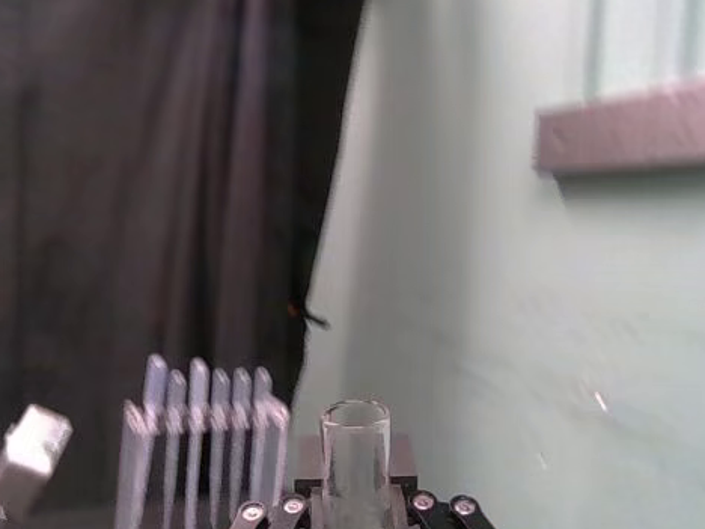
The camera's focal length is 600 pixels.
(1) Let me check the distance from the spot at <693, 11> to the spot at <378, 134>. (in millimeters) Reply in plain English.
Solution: The segment joining the spot at <693, 11> and the spot at <378, 134> has a length of 699 mm.
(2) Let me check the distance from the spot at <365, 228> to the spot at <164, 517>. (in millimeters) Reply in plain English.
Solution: The segment joining the spot at <365, 228> and the spot at <164, 517> has a length of 769 mm.
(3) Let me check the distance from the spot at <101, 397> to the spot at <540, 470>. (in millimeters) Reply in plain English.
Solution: The segment joining the spot at <101, 397> and the spot at <540, 470> has a length of 834 mm.
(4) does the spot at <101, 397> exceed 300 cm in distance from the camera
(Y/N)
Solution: N
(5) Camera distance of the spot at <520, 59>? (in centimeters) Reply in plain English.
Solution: The estimated depth of the spot at <520, 59> from the camera is 93.0 cm.
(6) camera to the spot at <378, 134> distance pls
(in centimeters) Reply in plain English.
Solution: The z-distance from the camera to the spot at <378, 134> is 130.1 cm.
